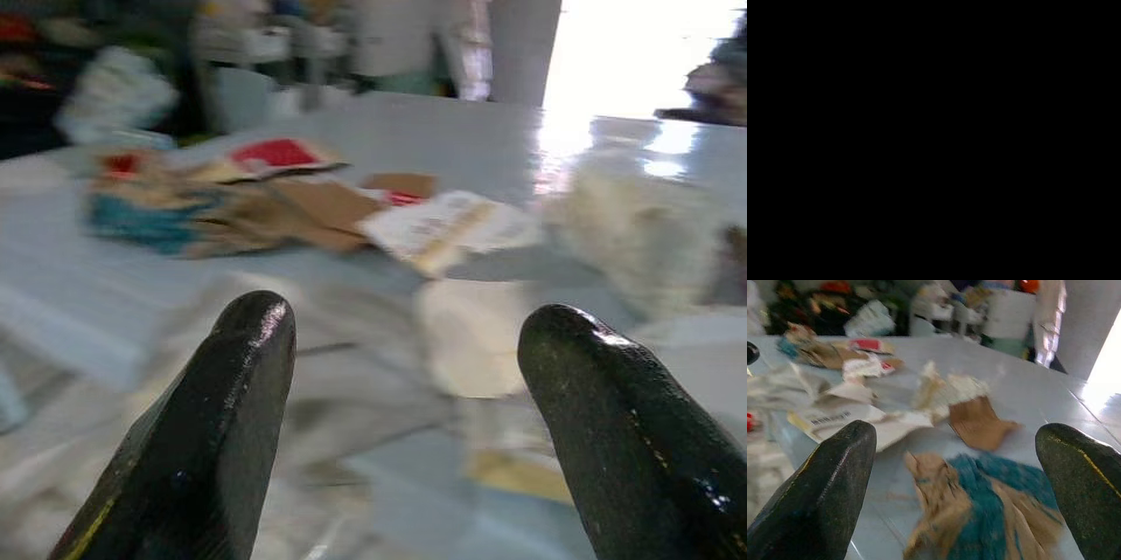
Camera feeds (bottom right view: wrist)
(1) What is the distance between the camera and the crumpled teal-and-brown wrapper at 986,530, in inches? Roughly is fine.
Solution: Looks like 7 in.
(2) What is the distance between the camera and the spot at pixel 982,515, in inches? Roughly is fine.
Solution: Looks like 7 in.
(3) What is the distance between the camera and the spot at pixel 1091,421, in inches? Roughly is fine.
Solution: Looks like 18 in.
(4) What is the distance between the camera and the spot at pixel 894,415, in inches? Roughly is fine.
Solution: Looks like 13 in.
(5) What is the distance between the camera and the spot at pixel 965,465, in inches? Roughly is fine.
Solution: Looks like 9 in.
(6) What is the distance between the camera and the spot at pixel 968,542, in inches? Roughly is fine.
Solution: Looks like 7 in.
